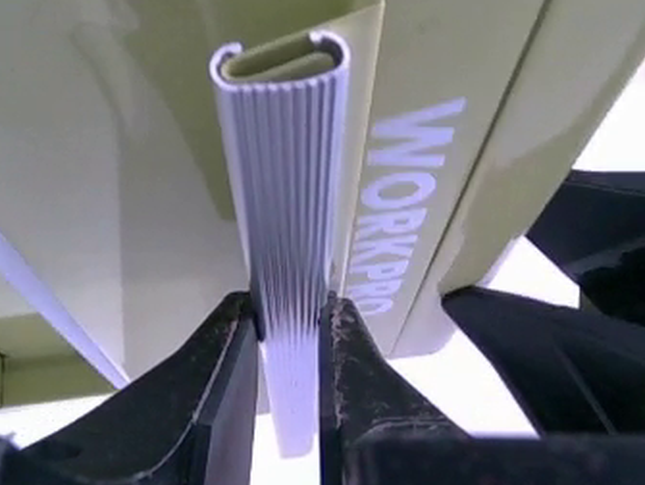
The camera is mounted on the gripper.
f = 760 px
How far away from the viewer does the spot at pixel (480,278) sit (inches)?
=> 9.5 in
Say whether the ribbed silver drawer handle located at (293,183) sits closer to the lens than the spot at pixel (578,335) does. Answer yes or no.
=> yes
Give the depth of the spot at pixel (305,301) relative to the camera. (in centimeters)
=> 12.9 cm
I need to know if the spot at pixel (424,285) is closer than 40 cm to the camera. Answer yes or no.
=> yes
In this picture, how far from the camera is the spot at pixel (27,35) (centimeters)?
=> 8.5 cm
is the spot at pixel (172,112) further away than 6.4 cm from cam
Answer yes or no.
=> yes
